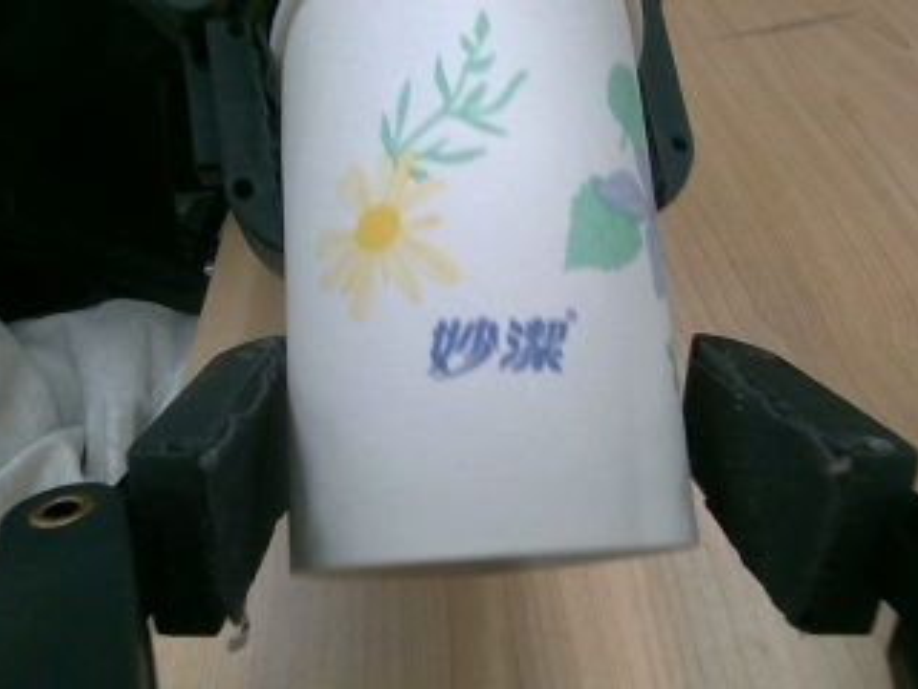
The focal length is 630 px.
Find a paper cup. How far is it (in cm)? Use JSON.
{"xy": [486, 423], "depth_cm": 6.8}
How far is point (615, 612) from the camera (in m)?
0.193
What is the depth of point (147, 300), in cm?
34.7
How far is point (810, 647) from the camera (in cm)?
17.7
